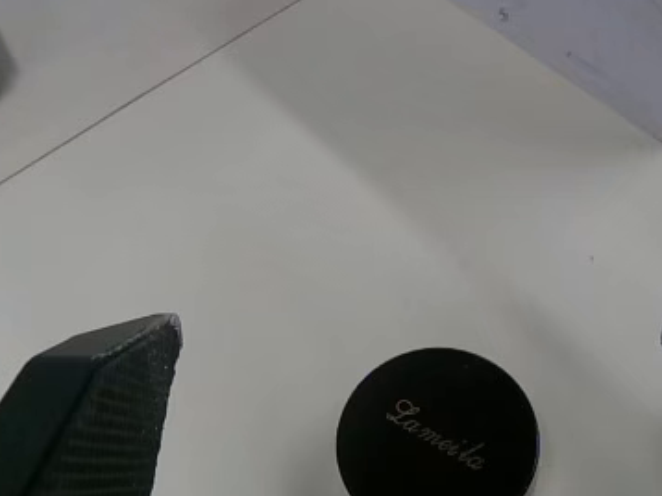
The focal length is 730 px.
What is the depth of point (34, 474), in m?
0.06
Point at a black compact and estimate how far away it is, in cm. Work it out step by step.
Position in the image: (437, 452)
Opposite edges: (337, 449), (539, 449)
Apparent span = 539 - 337 = 202 px
Physical span: about 5.2 cm
Depth = focal length * physical span / apparent span = 730 * 5.2 / 202 = 18.8 cm
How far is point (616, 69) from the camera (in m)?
0.26
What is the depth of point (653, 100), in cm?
25.2
